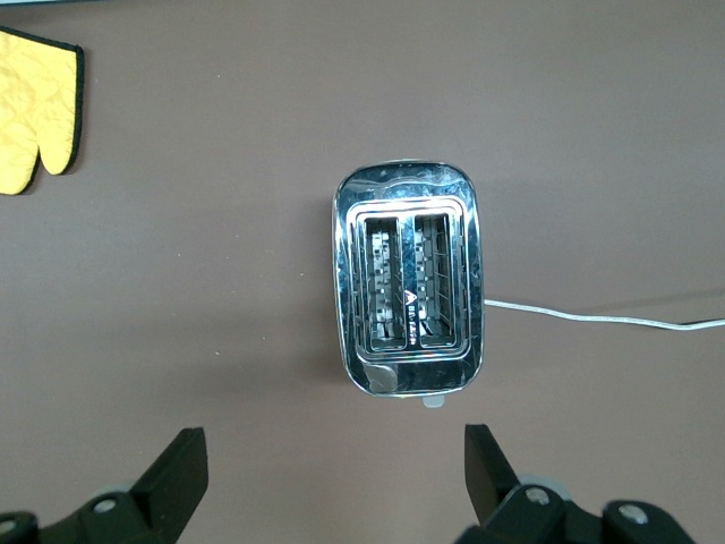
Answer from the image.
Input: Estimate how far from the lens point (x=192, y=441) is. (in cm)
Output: ~14.5 centimetres
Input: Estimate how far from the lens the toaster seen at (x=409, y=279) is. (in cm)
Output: ~46.1 centimetres
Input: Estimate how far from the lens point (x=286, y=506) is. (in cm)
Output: ~66.5 centimetres
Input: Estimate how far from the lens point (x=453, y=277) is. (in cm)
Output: ~46.7 centimetres
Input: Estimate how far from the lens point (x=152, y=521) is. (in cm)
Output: ~11.4 centimetres
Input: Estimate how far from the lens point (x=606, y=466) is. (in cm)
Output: ~65.2 centimetres
